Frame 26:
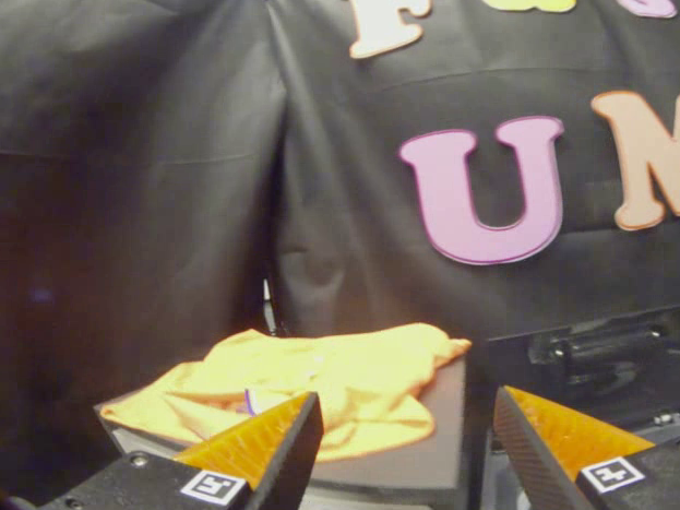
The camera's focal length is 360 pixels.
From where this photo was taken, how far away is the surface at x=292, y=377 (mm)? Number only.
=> 362
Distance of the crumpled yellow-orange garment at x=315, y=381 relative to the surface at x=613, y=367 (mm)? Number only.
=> 395
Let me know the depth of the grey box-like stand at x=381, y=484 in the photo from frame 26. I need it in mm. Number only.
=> 187
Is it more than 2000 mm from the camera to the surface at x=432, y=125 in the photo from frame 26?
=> no
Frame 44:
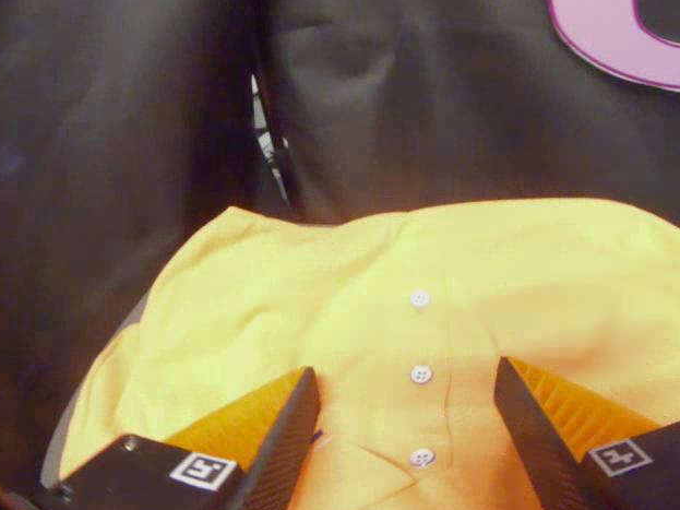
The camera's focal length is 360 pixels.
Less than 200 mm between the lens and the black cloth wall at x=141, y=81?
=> no
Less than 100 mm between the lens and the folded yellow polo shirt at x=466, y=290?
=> no
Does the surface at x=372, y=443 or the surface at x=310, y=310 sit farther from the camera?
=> surface at x=310, y=310
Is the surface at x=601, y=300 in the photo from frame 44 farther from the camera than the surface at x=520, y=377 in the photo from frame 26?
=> no
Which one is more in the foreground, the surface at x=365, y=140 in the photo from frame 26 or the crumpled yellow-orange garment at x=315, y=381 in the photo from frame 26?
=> crumpled yellow-orange garment at x=315, y=381 in the photo from frame 26
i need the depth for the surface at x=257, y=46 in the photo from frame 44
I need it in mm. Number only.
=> 377
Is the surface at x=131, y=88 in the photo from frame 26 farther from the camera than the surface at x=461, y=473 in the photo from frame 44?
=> yes
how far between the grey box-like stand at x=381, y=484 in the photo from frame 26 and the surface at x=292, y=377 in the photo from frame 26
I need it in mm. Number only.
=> 192
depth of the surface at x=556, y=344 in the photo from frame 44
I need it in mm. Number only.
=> 131
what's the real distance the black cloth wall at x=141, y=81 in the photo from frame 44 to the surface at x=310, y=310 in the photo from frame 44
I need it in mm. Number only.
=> 308
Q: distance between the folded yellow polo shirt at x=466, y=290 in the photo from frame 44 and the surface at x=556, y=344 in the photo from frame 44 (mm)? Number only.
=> 52
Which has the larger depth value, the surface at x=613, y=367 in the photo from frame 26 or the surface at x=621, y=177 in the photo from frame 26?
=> surface at x=621, y=177 in the photo from frame 26
